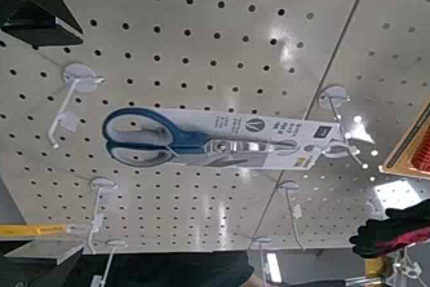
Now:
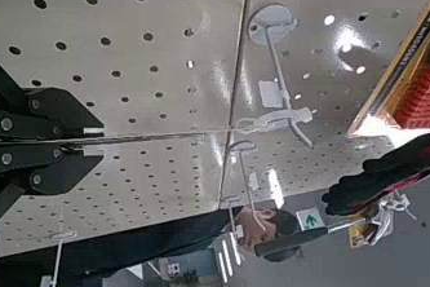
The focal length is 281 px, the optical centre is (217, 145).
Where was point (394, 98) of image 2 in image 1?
[412, 149]
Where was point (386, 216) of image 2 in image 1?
[400, 279]
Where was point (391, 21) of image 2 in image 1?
[408, 107]
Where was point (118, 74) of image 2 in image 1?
[231, 110]
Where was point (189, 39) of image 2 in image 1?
[282, 96]
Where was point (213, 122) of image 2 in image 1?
hidden
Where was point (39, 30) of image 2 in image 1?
[204, 76]
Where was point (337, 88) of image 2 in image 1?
[367, 150]
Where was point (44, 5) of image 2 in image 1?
[215, 64]
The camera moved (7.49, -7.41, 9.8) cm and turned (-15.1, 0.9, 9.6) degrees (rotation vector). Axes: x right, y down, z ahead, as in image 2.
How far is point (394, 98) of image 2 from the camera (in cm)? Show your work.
In image 1: (412, 149)
Lens distortion: small
Without the rotation = (412, 149) rotated by (15.1, -0.9, -9.6) degrees = (406, 40)
Shift in y = 40 - 98 = -58 px
Pixels from centre = 40 - 145 = -105 px
Depth = (focal length * move down - pixels from centre * move ahead) / shift = (281 * (-7.41) - (-105) * 9.8) / (-58) = (-2082.21 - (-1029)) / (-58) = -1053.21 / (-58) = 18.2 cm
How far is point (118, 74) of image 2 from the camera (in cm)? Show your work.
In image 1: (231, 110)
Lens distortion: small
Without the rotation = (231, 110) rotated by (15.1, -0.9, -9.6) degrees = (214, 29)
Shift in x = 214 - 118 = 96 px
Pixels from centre = 214 - 217 = -3 px
Depth = (focal length * move right - pixels from centre * move ahead) / shift = (281 * 7.49 - (-3) * 9.8) / 96 = (2104.69 - (-29.4)) / 96 = 2134.09 / 96 = 22.2 cm
